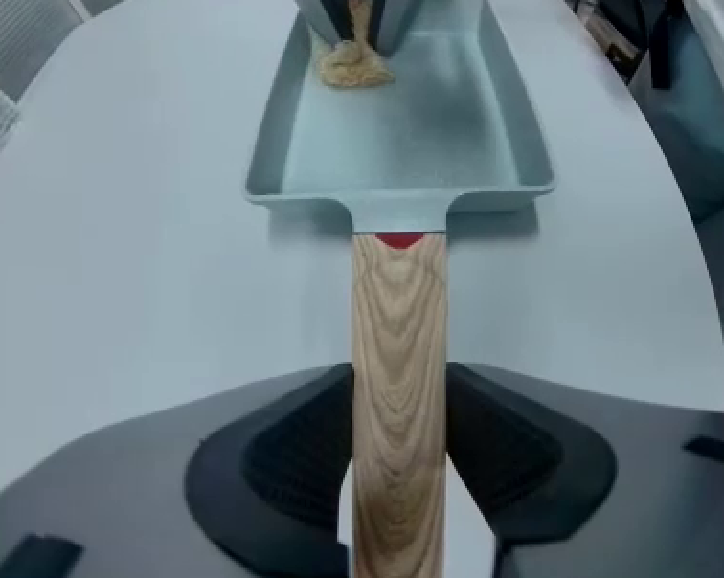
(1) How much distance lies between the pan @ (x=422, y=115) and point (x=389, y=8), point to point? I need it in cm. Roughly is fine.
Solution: 8 centimetres
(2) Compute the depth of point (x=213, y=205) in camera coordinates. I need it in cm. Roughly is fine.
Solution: 18 centimetres
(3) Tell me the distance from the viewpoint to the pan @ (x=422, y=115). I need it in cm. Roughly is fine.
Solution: 17 centimetres
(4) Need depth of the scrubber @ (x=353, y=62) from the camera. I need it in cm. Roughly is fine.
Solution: 16 centimetres
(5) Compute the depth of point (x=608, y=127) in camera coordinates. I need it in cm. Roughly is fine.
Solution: 15 centimetres
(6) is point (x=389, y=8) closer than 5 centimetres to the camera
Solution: Nope
